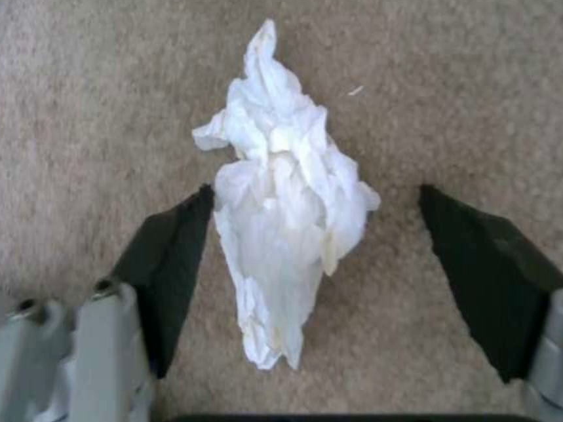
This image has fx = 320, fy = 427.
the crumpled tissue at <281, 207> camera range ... 13.2 centimeters.
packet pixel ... Packet not found.
